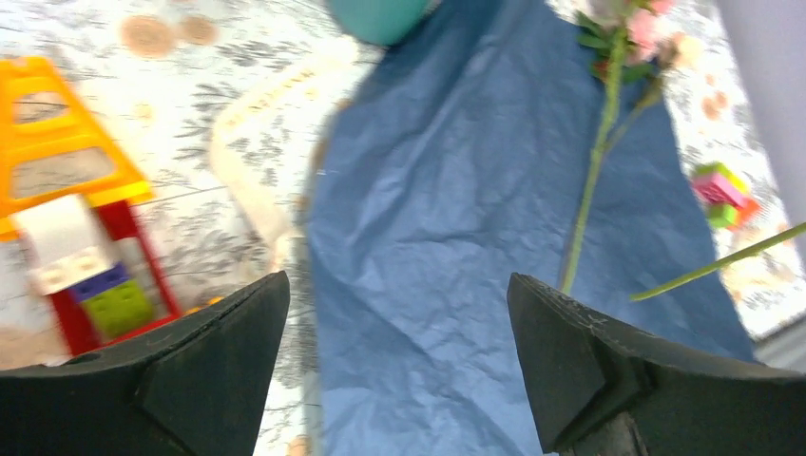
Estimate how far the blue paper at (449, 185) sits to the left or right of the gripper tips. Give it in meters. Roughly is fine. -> 0.05 meters to the right
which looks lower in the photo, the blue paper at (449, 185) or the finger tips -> the finger tips
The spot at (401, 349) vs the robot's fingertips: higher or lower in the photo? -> lower
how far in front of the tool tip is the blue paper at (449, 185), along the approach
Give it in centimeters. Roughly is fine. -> 22 centimeters
